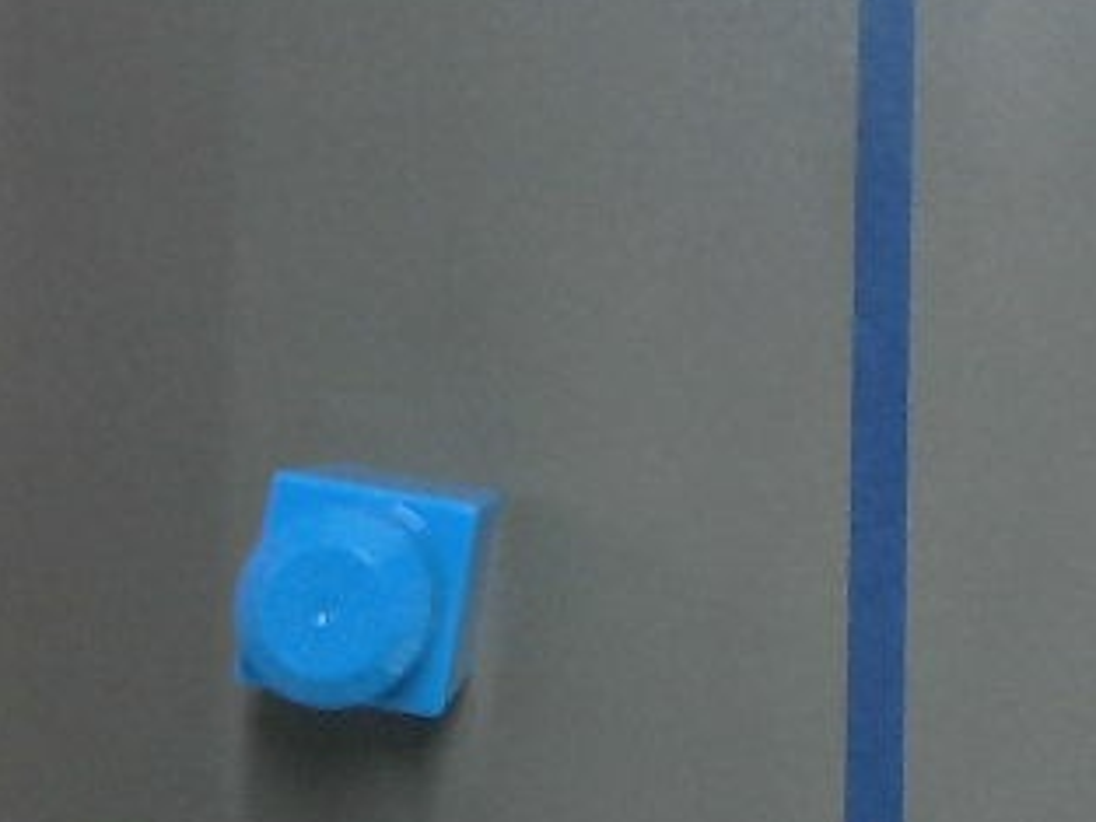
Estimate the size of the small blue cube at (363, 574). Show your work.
Real size ≈ 3.4 cm
Edges: (340, 708), (380, 477)
Size in the image = √((380 - 340)² + (708 - 477)²) = 234 px
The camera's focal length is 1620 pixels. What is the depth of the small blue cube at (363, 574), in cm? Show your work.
Depth = focal length × real size / size in the image = 1620 × 3.4 / 234 = 23.5 cm
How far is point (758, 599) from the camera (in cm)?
27.7
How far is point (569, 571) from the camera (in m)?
0.28
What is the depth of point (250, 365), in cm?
27.9
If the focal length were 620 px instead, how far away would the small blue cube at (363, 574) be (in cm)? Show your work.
Depth = focal length × real size / size in the image = 620 × 3.4 / 234 = 9.0 cm
